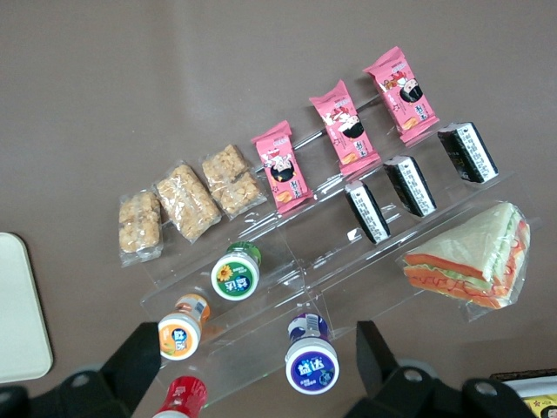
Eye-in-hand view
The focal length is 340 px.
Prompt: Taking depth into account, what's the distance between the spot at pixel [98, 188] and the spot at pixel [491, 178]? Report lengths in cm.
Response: 57.9

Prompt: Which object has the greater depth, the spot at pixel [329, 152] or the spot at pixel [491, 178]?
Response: spot at pixel [329, 152]

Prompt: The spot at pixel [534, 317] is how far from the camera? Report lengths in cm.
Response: 56.6

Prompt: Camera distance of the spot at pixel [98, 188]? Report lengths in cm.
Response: 55.3

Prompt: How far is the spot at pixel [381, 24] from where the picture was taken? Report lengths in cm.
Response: 51.0

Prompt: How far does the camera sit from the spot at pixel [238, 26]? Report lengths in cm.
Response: 51.5

